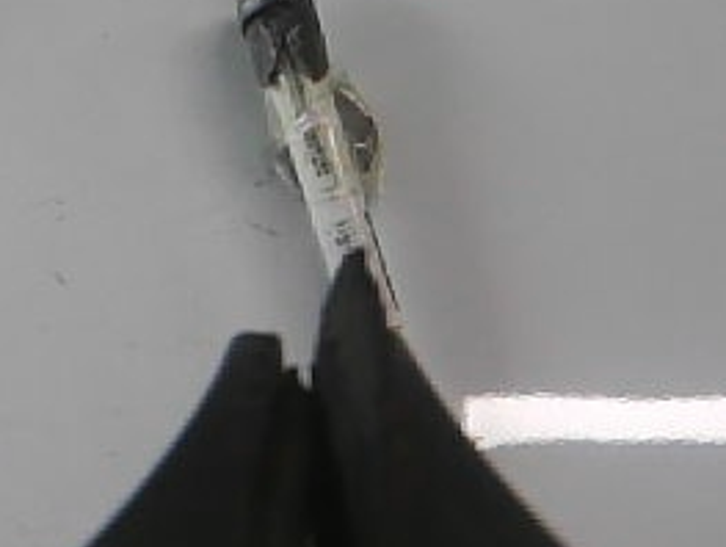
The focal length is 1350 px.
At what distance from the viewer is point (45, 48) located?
0.38 meters

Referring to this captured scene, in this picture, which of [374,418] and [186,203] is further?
[186,203]

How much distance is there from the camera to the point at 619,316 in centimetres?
36.8

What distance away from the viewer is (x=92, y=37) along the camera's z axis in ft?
1.25

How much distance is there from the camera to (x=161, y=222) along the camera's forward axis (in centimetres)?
37.2

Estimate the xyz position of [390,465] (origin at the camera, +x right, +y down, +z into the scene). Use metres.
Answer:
(0.002, 0.013, 0.095)

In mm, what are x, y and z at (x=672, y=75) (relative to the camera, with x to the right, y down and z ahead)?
(87, -56, 380)

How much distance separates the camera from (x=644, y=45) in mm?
382

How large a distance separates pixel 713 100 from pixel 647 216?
3.9cm

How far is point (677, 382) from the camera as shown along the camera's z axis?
365 millimetres

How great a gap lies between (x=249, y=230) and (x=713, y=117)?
13.3cm

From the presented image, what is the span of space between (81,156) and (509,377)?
13.2cm

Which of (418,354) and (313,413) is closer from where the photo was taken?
(313,413)

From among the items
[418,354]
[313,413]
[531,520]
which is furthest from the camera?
[418,354]

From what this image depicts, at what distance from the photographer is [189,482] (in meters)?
0.09

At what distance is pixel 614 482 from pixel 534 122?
0.321 ft

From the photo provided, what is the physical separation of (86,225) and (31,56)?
2.06 inches

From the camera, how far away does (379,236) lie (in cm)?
37.0

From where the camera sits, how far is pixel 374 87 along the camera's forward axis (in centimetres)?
37.9

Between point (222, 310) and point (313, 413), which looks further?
point (222, 310)

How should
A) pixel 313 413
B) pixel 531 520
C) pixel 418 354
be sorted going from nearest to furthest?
pixel 531 520 < pixel 313 413 < pixel 418 354

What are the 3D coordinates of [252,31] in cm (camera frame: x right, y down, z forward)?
(-2.7, -5.8, 32.0)

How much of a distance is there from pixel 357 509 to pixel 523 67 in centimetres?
29.6
